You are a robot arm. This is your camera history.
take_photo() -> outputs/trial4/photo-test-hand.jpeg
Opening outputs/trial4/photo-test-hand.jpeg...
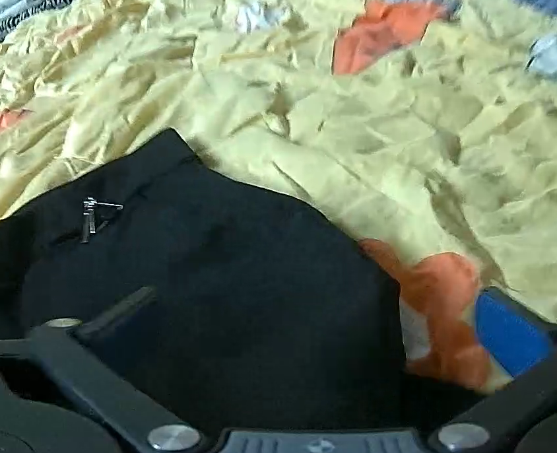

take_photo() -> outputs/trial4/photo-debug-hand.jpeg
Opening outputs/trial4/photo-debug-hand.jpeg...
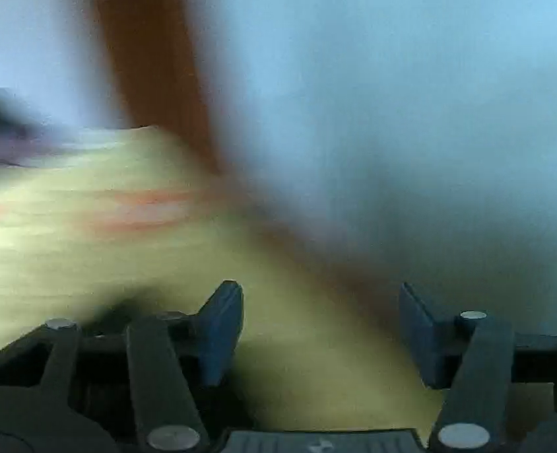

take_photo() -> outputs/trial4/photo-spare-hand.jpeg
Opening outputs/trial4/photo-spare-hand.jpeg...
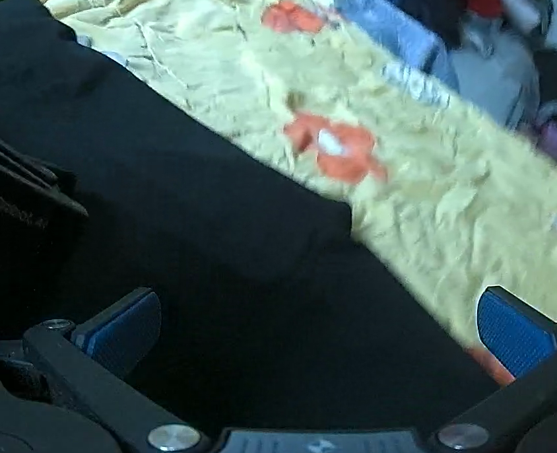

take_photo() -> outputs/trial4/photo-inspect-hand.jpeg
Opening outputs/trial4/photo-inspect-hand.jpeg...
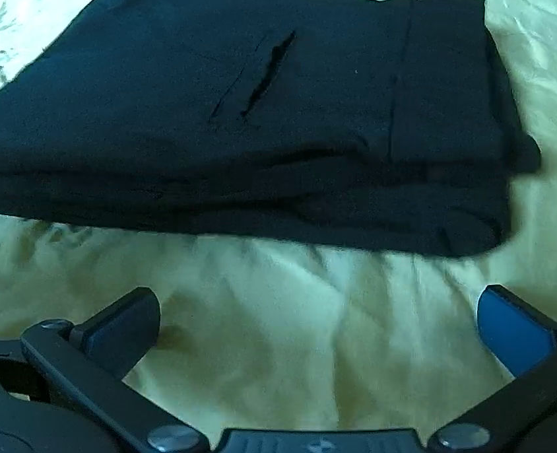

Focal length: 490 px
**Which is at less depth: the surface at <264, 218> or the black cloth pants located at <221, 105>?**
surface at <264, 218>

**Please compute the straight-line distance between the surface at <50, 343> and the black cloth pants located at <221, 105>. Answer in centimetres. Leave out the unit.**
14.4

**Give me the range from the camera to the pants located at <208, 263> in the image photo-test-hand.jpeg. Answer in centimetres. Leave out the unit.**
24.9

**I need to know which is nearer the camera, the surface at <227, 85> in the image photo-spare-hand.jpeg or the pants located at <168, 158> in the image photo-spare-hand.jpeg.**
pants located at <168, 158> in the image photo-spare-hand.jpeg

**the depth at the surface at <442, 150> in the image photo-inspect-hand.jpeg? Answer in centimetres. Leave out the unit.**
17.0

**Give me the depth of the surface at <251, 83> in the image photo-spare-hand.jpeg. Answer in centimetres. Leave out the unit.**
41.5

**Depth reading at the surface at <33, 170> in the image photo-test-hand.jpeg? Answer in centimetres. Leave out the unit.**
36.5

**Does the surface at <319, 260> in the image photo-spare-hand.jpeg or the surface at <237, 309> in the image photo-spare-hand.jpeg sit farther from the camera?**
surface at <319, 260> in the image photo-spare-hand.jpeg

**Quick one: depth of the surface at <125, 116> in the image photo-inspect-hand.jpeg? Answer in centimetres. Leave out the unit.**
20.7

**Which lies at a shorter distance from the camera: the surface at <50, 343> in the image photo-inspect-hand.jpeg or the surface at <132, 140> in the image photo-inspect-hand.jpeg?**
surface at <50, 343> in the image photo-inspect-hand.jpeg

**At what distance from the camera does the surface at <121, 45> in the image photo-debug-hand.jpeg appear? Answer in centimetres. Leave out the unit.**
221.0

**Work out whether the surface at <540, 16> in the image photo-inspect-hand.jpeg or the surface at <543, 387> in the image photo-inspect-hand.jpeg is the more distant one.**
surface at <540, 16> in the image photo-inspect-hand.jpeg

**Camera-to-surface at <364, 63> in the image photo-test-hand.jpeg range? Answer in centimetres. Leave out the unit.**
39.2

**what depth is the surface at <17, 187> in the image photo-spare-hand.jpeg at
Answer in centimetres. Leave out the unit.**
13.1

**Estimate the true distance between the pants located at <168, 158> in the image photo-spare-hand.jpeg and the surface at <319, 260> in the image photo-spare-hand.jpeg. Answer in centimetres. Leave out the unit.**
9.9

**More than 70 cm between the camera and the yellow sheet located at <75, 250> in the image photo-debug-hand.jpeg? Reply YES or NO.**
NO.

